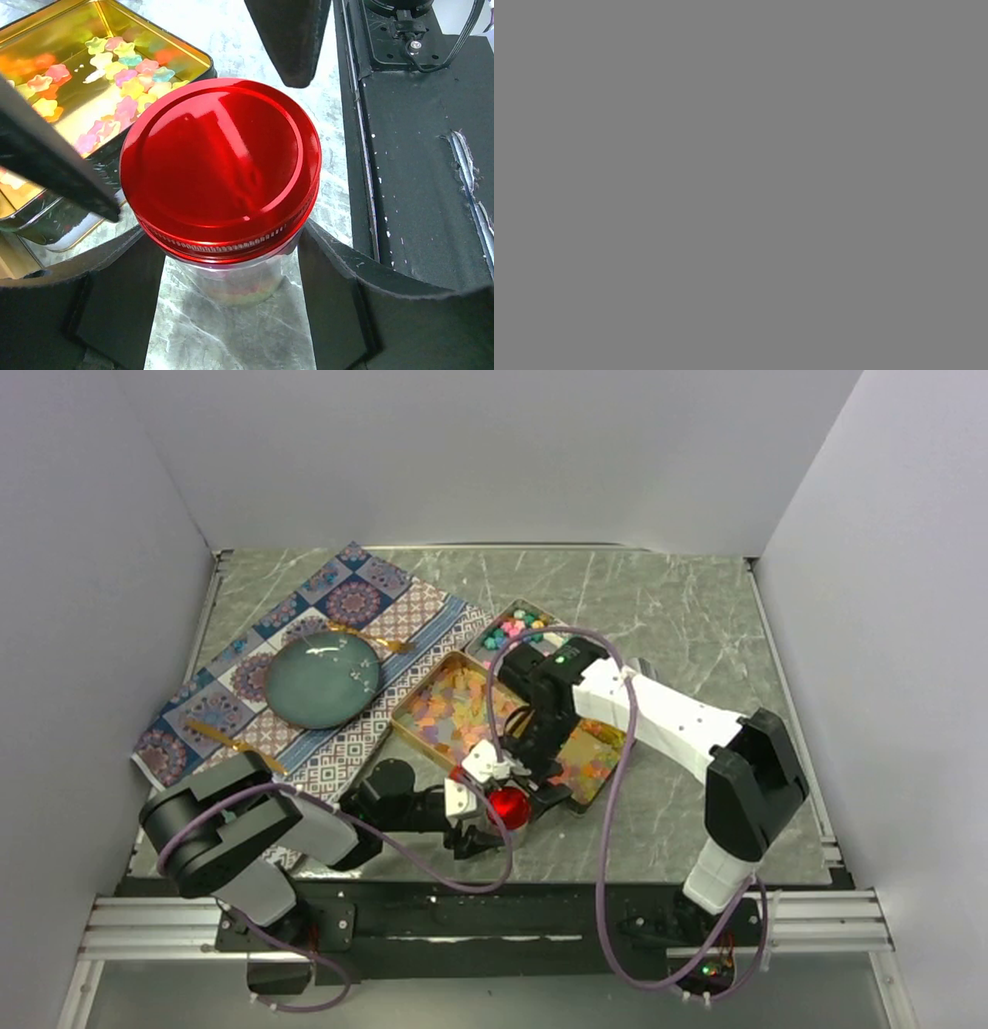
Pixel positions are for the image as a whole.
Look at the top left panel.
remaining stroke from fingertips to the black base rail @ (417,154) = 8.7 centimetres
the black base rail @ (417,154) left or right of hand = right
